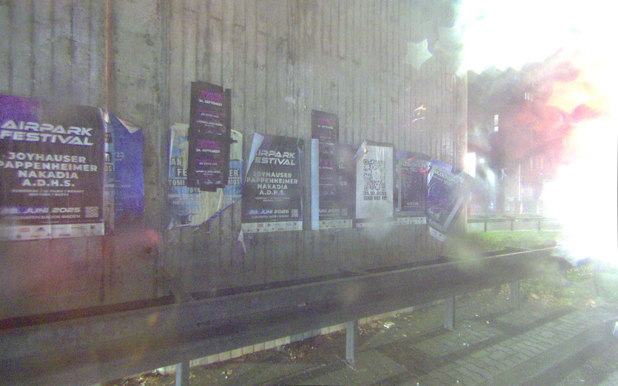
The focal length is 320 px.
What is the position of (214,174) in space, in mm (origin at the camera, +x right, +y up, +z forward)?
(-785, 165, 2566)

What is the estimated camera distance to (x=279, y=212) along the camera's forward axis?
9.49 ft

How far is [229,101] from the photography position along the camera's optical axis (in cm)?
263

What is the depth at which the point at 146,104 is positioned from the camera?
92.0 inches

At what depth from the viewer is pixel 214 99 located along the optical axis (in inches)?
101

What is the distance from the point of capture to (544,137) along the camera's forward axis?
48425mm

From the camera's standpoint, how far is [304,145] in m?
3.02

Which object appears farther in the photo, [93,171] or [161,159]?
[161,159]

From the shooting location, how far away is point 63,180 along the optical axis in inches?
80.4

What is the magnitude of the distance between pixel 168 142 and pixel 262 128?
78 cm

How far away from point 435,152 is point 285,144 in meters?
2.22

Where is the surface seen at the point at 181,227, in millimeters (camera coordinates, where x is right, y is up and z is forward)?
(-995, -236, 2430)

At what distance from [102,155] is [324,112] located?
1920 mm

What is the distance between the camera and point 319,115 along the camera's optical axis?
3.12 m

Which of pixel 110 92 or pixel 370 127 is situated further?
pixel 370 127

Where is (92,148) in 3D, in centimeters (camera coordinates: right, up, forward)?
(-148, 31, 215)

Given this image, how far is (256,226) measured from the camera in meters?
2.76

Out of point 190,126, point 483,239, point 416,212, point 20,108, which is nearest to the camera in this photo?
point 20,108

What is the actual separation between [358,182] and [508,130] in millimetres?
48896

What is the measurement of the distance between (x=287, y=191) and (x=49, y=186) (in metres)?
1.71

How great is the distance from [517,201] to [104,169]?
42405mm

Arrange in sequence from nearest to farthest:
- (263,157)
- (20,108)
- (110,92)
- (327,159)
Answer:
(20,108), (110,92), (263,157), (327,159)

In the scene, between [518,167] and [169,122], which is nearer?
[169,122]
